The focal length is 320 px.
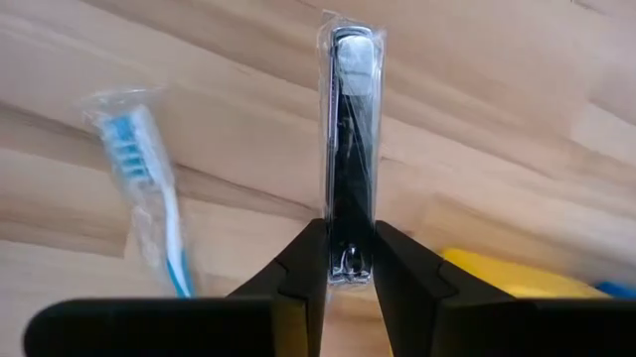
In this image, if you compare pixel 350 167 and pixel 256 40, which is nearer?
pixel 350 167

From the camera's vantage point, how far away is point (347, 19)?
0.14m

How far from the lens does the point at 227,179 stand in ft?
0.52

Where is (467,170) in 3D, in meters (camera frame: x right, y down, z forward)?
(0.085, -0.007, 0.185)

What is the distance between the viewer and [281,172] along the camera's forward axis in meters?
0.16

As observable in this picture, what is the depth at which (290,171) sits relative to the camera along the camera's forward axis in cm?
16.3

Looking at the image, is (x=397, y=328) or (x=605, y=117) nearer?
(x=397, y=328)

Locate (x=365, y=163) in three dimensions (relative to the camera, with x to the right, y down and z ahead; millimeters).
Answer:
(13, -5, 91)

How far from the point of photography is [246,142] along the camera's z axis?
15.3 centimetres

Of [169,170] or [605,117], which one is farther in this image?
[605,117]

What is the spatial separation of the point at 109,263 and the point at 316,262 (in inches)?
5.47

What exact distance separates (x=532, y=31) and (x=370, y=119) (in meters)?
0.13

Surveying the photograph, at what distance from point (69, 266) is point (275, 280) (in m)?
0.15

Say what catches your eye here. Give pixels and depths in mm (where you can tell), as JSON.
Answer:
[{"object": "clear wrapper", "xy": [350, 129]}, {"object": "wrapped blue-bristled toothbrush", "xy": [149, 198], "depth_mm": 152}]

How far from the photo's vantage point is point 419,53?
152 mm

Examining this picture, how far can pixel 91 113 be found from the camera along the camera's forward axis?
134 millimetres

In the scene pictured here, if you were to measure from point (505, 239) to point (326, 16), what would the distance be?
0.588 ft

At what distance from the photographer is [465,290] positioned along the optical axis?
6.2 cm
